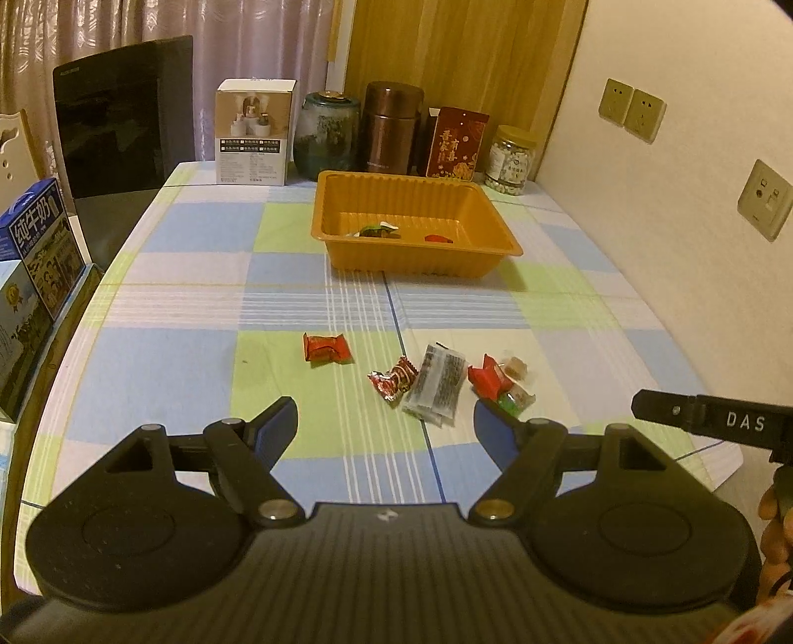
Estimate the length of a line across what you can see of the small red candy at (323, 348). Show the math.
Actual size ~ 4.6 cm
Edge pixels: (304, 348), (348, 348)
Apparent size = 348 - 304 = 44 px
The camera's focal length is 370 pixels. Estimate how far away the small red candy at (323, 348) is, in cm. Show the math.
Distance = focal length * actual size / apparent size = 370 * 4.6 / 44 = 38.7 cm
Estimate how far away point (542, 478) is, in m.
0.069
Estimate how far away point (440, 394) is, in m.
0.334
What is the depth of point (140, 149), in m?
0.675
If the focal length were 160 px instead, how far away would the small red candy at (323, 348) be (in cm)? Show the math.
Distance = focal length * actual size / apparent size = 160 * 4.6 / 44 = 16.7 cm
